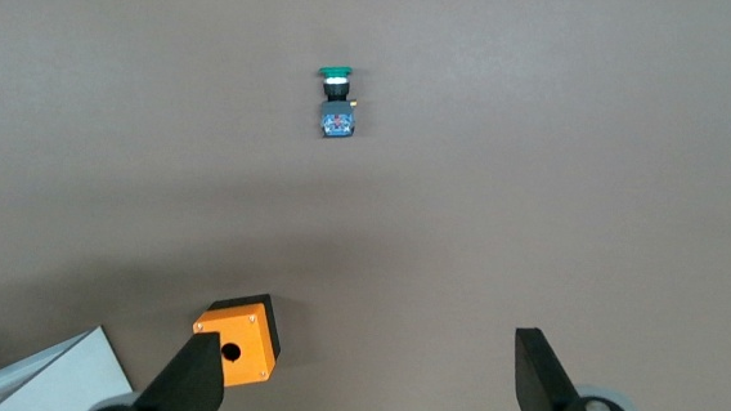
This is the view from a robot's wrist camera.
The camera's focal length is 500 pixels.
Q: Looking at the wrist camera feed, what's the up/down separation between the orange box at (241, 339) and the gripper's pointing line?
A: 0.186 m down B: 0.186 m up
A: A
Q: If we only count the gripper's forward direction, how far is the orange box at (241, 339) from the fingertips?
A: 0.367 m B: 1.743 m C: 0.800 m D: 3.797 m
A: A
Q: Please report the left/right offset of the orange box at (241, 339) from the gripper.
A: 0.163 m to the right B: 0.163 m to the left
A: B
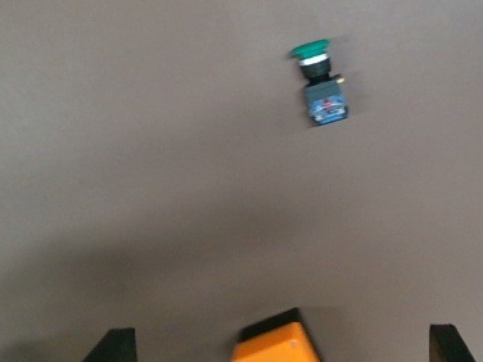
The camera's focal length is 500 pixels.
Q: Looking at the wrist camera feed, what's the up/down separation between the green button at (319, 84) and the gripper's pointing line?
A: 0.089 m down B: 0.089 m up
A: B
Q: If we only count the gripper's forward direction, how far is the green button at (319, 84) from the fingertips?
A: 0.322 m B: 1.162 m C: 0.494 m D: 0.757 m
A: A
Q: Please report the left/right offset of the green button at (319, 84) from the gripper.
A: 0.016 m to the right.
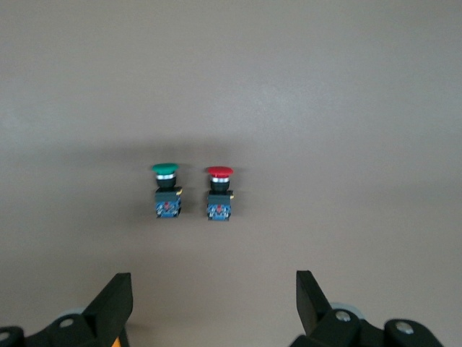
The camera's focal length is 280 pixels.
Q: Looking at the wrist camera feed, what's the up/down separation between the red button at (220, 191) and the gripper's pointing line?
A: 0.005 m up.
Q: If we only count the gripper's forward direction, how far is the red button at (220, 191) from the fingertips?
A: 0.259 m B: 0.179 m
A: A
